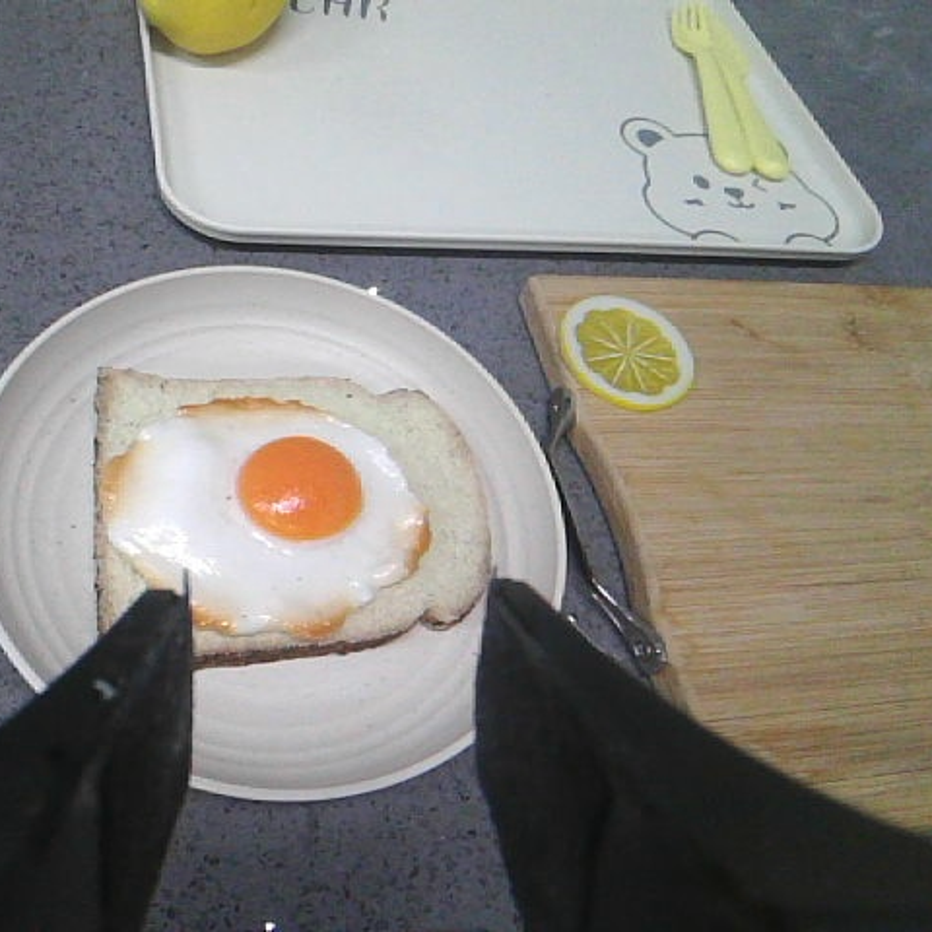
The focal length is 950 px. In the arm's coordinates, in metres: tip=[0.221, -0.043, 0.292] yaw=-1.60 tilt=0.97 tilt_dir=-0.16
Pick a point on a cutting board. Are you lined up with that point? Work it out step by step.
Cutting board: pixel (777, 505)
Going straight down, the gripper lands at: (171, 910)
Offset right in the image ≈ 0.215 m
Offset up in the image ≈ 0.148 m
Image right, in the arm's axes = (cos(yaw), sin(yaw)) = (cos(-1.60), sin(-1.60)) = (-0.029, -1.000)
Image up, in the arm's axes = (-sin(yaw), cos(yaw)) = (1.000, -0.029)
Move = offset right × image right + offset up × image up = 0.215 × (-0.029, -1.000) + 0.148 × (1.000, -0.029) = (0.142, -0.219) m
New position = tip + move = (0.221, -0.043) + (0.142, -0.219) = (0.363, -0.262) m
Length of the move = √(0.142² + (-0.219)²) = 0.261 m
Lined up (within 0.02 m)? 0.261 ≥ 0.02, so no
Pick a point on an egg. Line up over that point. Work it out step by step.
Egg: pixel (266, 503)
Going straight down, the gripper lands at: (171, 910)
Offset right in the image ≈ 0.015 m
Offset up in the image ≈ 0.114 m
Image right, in the arm's axes = (cos(yaw), sin(yaw)) = (cos(-1.60), sin(-1.60)) = (-0.029, -1.000)
Image up, in the arm's axes = (-sin(yaw), cos(yaw)) = (1.000, -0.029)
Move = offset right × image right + offset up × image up = 0.015 × (-0.029, -1.000) + 0.114 × (1.000, -0.029) = (0.114, -0.018) m
New position = tip + move = (0.221, -0.043) + (0.114, -0.018) = (0.335, -0.061) m
Length of the move = √(0.114² + (-0.018)²) = 0.115 m
Lined up already (within 0.02 m)? 0.115 ≥ 0.02, so no
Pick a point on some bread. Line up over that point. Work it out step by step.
Bread: pixel (439, 593)
Going straight down, the gripper lands at: (171, 910)
Offset right in the image ≈ 0.076 m
Offset up in the image ≈ 0.095 m
Image right, in the arm's axes = (cos(yaw), sin(yaw)) = (cos(-1.60), sin(-1.60)) = (-0.029, -1.000)
Image up, in the arm's axes = (-sin(yaw), cos(yaw)) = (1.000, -0.029)
Move = offset right × image right + offset up × image up = 0.076 × (-0.029, -1.000) + 0.095 × (1.000, -0.029) = (0.093, -0.079) m
New position = tip + move = (0.221, -0.043) + (0.093, -0.079) = (0.314, -0.122) m
Length of the move = √(0.093² + (-0.079)²) = 0.122 m
Lined up already (within 0.02 m)? 0.122 ≥ 0.02, so no
